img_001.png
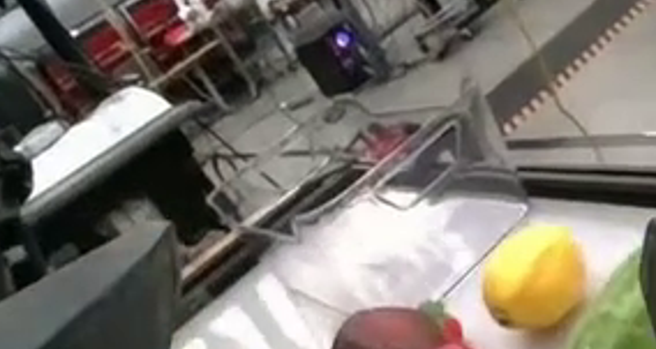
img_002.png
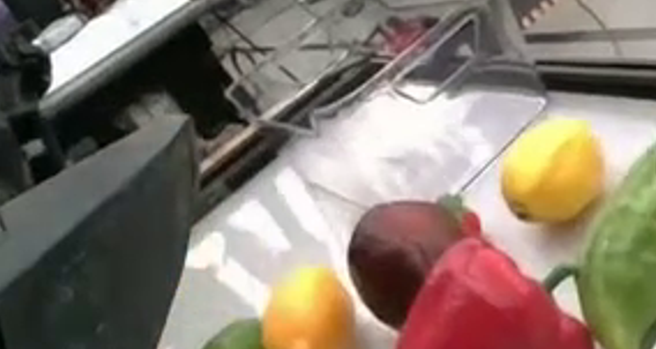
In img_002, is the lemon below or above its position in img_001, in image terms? above
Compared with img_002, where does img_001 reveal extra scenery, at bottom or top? top
